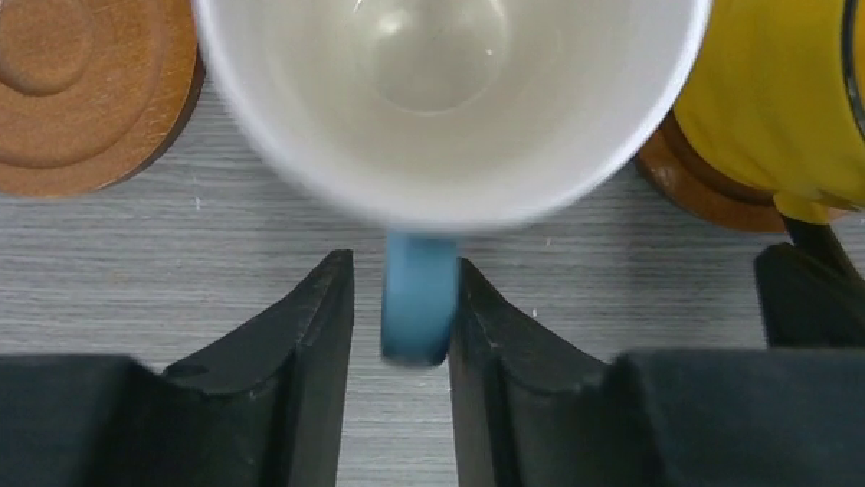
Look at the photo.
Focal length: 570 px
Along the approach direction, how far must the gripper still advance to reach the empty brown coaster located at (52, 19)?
Around 8.6 cm.

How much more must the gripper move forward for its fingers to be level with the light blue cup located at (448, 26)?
Around 5.1 cm.

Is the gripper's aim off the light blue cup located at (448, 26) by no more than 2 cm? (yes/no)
No.

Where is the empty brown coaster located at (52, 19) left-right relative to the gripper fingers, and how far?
11.8 cm to the left.

